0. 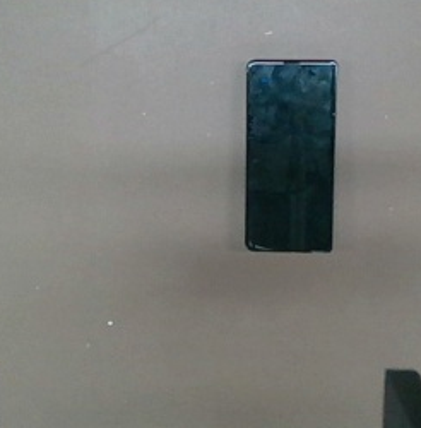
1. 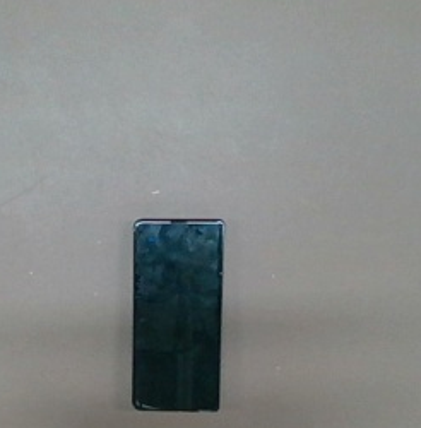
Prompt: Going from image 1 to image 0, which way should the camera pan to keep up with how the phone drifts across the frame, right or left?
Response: Right

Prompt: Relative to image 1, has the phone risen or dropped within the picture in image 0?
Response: Risen

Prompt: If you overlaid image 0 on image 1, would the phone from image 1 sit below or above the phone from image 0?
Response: Below

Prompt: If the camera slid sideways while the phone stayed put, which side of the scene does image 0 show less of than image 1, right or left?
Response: Right

